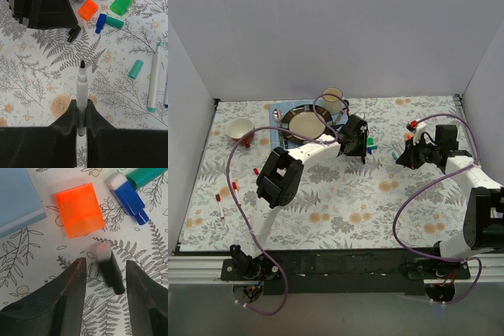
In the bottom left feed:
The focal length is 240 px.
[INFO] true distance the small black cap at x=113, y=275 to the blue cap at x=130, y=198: 5.9 cm
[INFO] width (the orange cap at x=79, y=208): 2.5 cm
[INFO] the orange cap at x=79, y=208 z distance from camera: 15.1 cm
